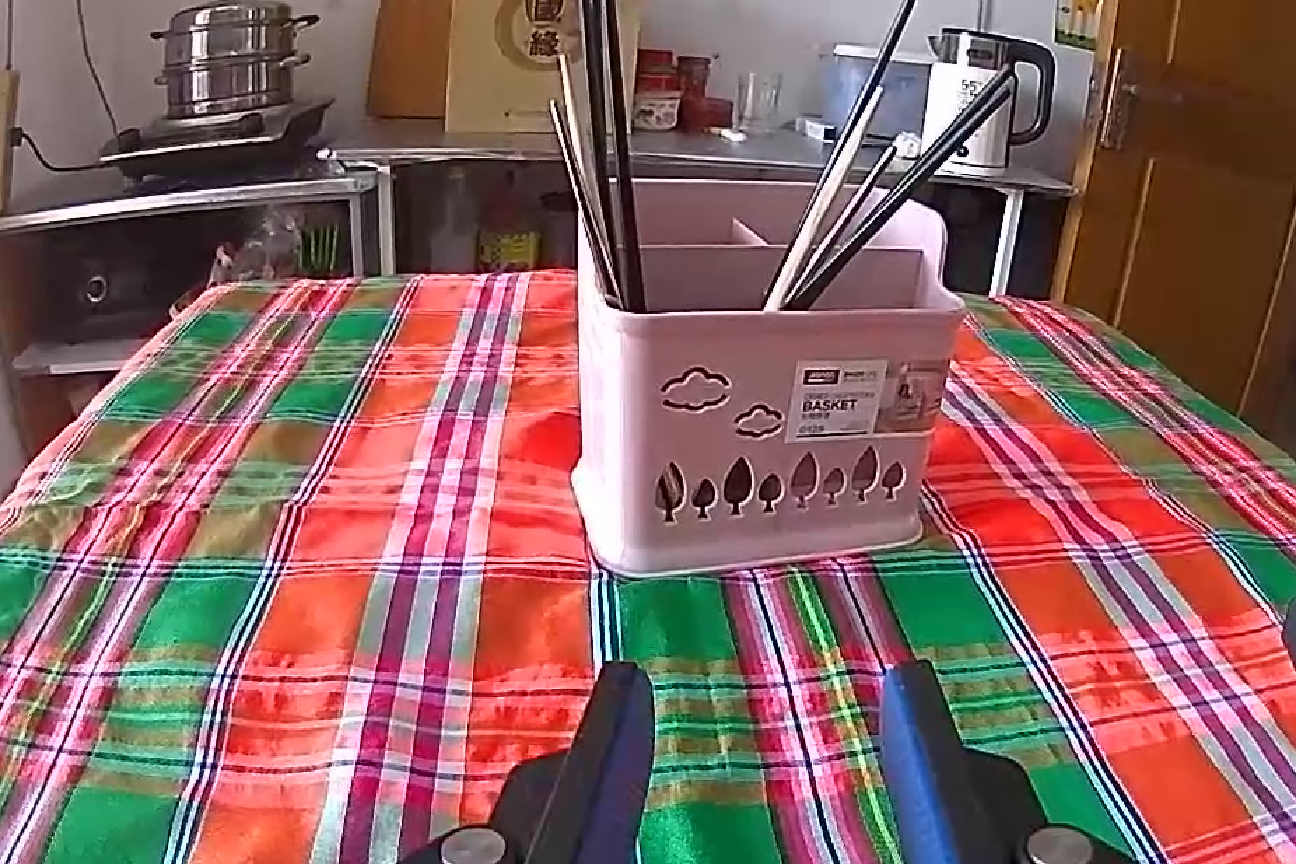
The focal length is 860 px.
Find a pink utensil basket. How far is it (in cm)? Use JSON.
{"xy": [741, 433], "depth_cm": 33.0}
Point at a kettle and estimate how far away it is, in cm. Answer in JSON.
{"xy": [966, 53], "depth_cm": 124.3}
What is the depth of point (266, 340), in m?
0.500
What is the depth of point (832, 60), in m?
1.467
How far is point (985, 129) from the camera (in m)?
1.277
